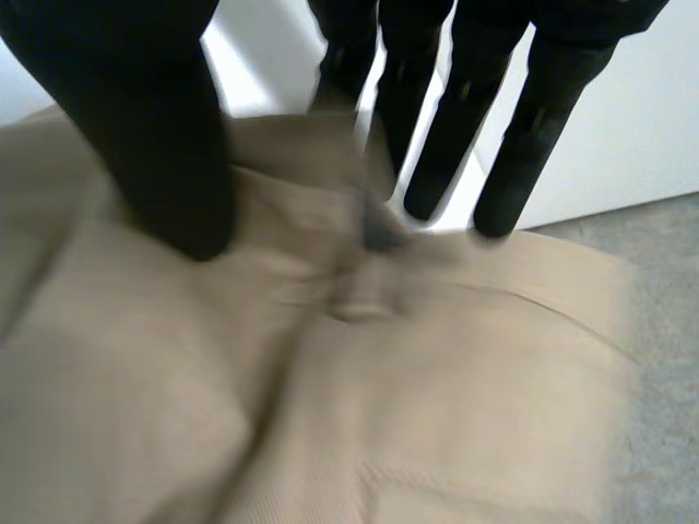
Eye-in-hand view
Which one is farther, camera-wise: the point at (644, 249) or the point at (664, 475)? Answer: The point at (644, 249).
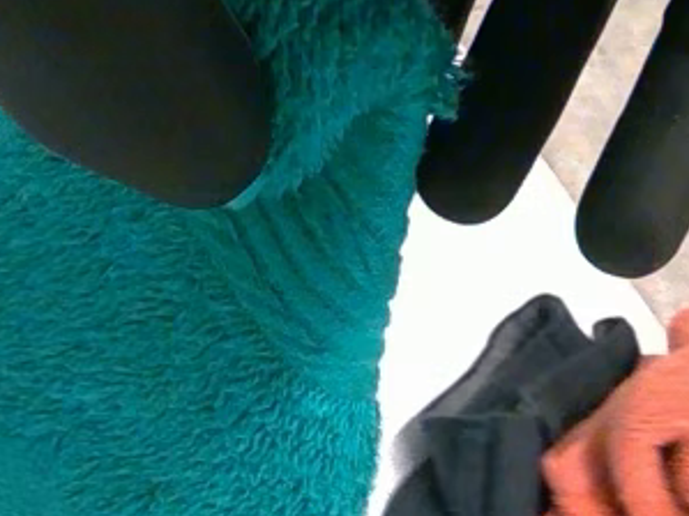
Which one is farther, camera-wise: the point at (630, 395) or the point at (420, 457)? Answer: The point at (420, 457).
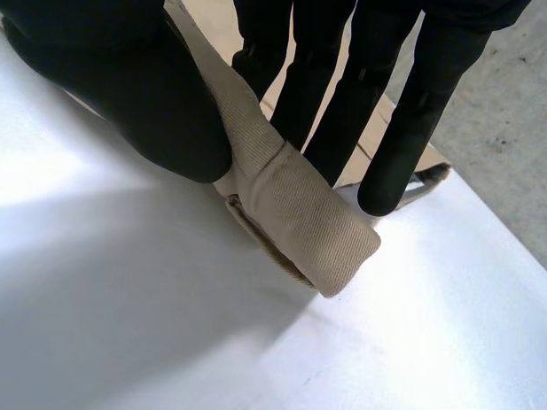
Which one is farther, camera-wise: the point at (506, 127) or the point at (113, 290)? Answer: The point at (506, 127).
